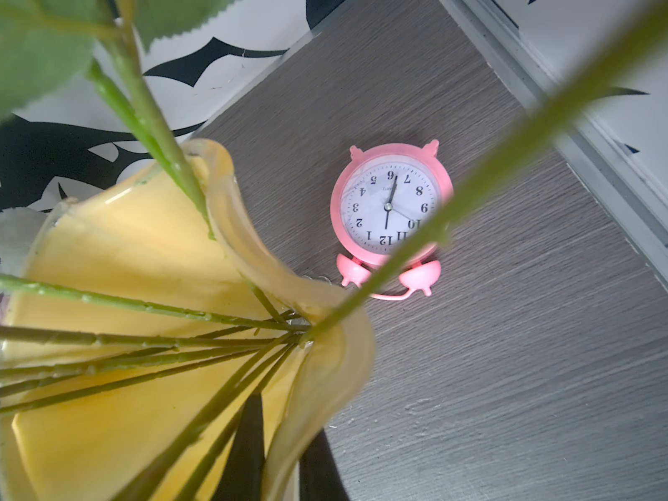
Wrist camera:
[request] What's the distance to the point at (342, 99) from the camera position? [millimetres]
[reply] 331
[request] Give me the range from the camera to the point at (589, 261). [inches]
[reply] 10.1
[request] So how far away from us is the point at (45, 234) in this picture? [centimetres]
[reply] 9.7
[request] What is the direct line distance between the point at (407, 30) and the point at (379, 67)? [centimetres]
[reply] 4.6
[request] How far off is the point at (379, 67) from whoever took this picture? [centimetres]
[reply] 32.6
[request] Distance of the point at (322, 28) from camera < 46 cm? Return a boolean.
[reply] True
